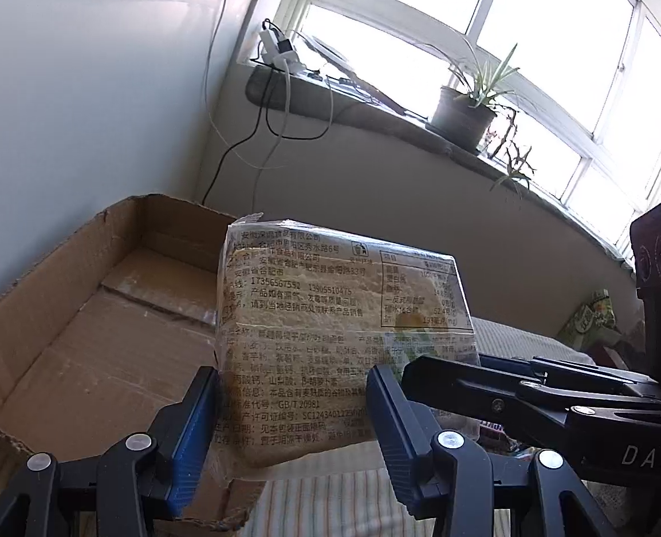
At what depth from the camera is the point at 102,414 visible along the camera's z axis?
6.68 inches

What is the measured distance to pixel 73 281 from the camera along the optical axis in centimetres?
21.4

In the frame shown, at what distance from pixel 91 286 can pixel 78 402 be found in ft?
0.356

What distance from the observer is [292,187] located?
69.7 cm

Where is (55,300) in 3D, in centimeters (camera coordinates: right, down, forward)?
(-19.2, 2.1, 19.2)

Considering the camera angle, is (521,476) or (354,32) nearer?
(521,476)

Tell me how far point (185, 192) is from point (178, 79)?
27.7 centimetres

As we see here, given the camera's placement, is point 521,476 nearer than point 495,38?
Yes

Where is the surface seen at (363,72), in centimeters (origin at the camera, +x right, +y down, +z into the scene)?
(14.2, -75.5, 121.0)

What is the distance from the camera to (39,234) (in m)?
0.195

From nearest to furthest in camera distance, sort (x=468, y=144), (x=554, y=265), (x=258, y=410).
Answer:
(x=258, y=410)
(x=468, y=144)
(x=554, y=265)

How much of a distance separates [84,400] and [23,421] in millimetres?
46

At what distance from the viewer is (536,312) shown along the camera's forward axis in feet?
3.112

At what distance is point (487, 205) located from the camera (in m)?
0.759

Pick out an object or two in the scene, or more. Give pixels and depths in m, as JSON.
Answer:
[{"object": "potted plant", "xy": [464, 110], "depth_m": 0.682}, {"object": "open cardboard box", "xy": [101, 336], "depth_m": 0.216}]

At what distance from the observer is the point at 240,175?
0.669 metres

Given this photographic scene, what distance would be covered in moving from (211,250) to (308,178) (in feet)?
1.331

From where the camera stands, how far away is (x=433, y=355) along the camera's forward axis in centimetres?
14.0
